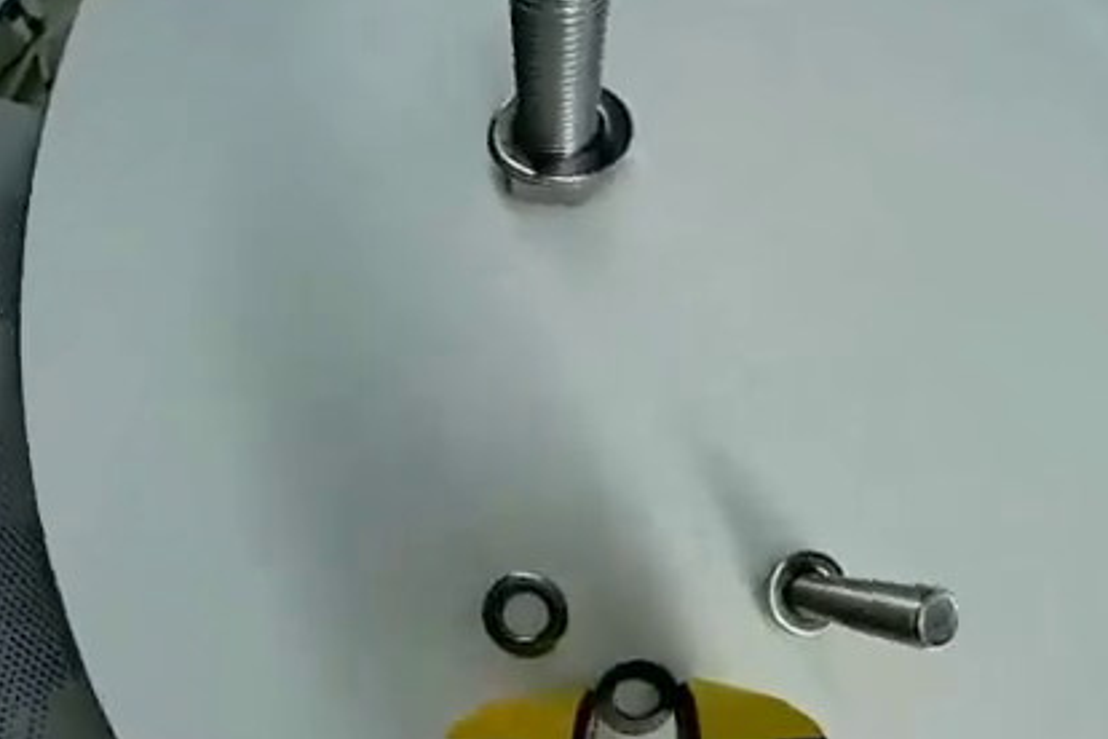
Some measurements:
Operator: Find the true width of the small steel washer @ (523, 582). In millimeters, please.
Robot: 19mm.
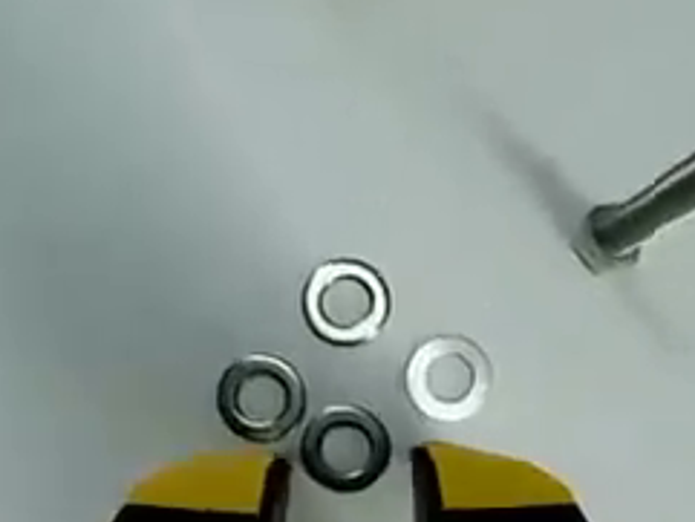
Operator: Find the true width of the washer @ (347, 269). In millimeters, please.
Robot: 19mm.
